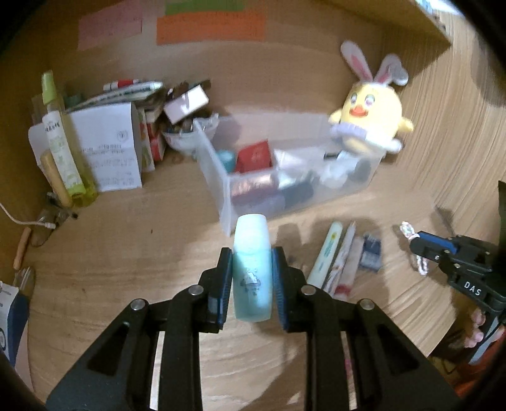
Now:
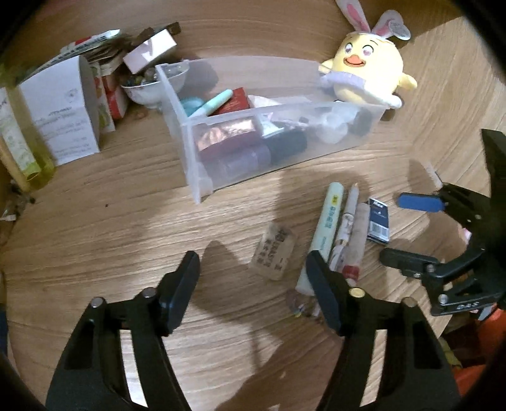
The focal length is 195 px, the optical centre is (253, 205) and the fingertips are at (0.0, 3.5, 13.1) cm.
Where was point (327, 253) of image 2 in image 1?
[324, 275]
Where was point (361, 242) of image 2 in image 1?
[354, 268]
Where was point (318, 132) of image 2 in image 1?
[323, 182]
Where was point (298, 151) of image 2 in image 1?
[307, 198]
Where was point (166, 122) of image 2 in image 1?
[201, 168]
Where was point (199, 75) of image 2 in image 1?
[228, 128]
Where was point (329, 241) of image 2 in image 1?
[326, 266]
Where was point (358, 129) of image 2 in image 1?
[358, 176]
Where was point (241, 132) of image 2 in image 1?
[262, 184]
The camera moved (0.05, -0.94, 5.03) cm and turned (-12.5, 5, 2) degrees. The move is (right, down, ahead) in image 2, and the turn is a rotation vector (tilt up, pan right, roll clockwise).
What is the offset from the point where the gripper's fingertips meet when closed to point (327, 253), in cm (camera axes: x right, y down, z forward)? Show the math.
In image 1: (324, 275)
Lens distortion: too large to triangulate
Depth ≈ 13.2 cm
Right of the camera ≈ 5.4 cm
Down from the camera ≈ 3.5 cm
From the fingertips = (right, down, depth) - fingertips = (5.4, 3.5, 13.2) - (0.0, 3.5, 13.1) = (5.4, 0.0, 0.1) cm
Between the fingers? no
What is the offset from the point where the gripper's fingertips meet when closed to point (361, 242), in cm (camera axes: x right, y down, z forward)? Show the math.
In image 1: (354, 268)
Lens distortion: too large to triangulate
Depth ≈ 13.9 cm
Right of the camera ≈ 8.9 cm
Down from the camera ≈ 3.1 cm
From the fingertips = (right, down, depth) - fingertips = (8.9, 3.1, 13.9) - (0.0, 3.5, 13.1) = (8.9, -0.4, 0.8) cm
Between the fingers? no
